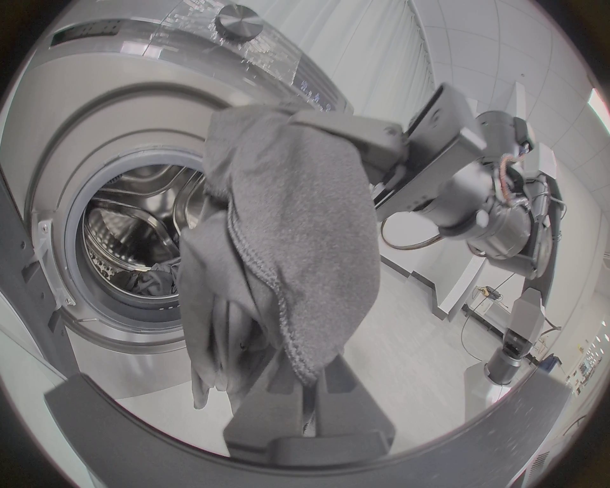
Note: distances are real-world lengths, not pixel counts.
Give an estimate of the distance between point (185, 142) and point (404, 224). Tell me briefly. The distance of point (185, 142) from point (404, 224) is about 2605 millimetres.
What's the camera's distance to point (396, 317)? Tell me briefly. Measured from the camera, point (396, 317) is 1142 millimetres away.
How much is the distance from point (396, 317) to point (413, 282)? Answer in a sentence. A straight line from point (396, 317) to point (413, 282) would be 1304 millimetres long.
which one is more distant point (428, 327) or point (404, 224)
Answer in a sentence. Looking at point (428, 327) and point (404, 224), the one further back is point (404, 224).
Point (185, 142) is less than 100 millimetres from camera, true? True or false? False.
